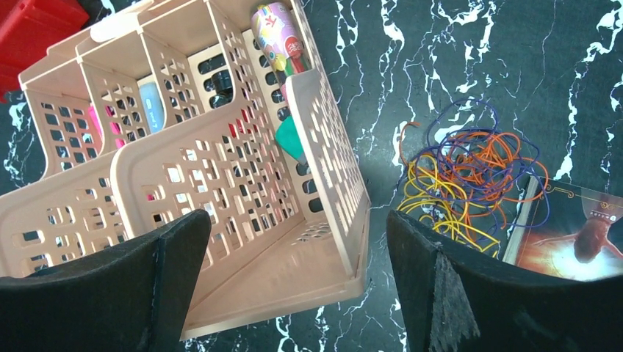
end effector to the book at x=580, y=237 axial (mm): 79
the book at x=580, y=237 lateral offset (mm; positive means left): -291
